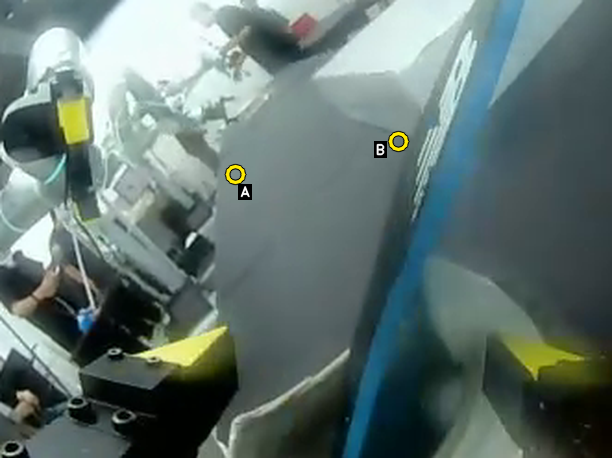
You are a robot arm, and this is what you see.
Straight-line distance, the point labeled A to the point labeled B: 79 cm.
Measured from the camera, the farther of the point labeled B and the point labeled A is the point labeled A.
